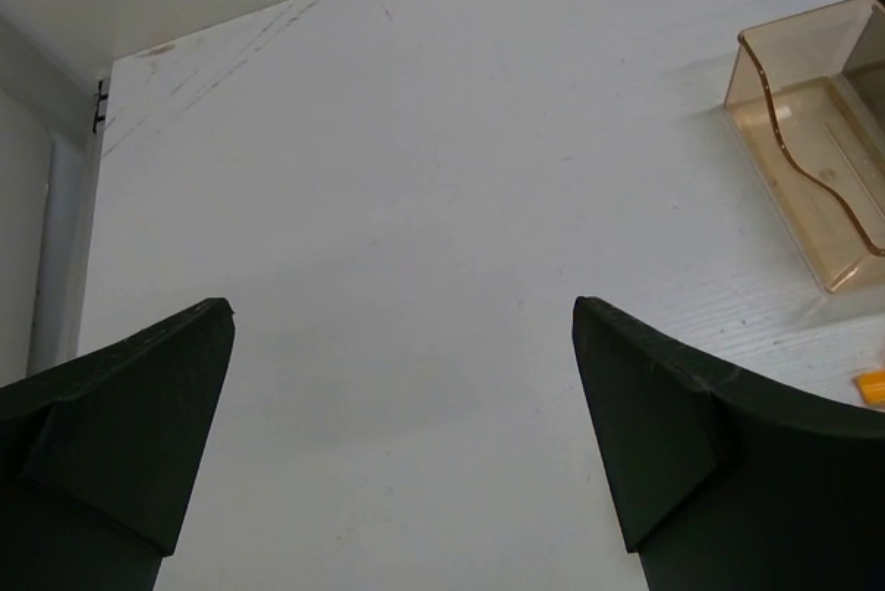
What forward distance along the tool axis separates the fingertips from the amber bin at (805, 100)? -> About 240 mm
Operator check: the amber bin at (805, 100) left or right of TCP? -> Right
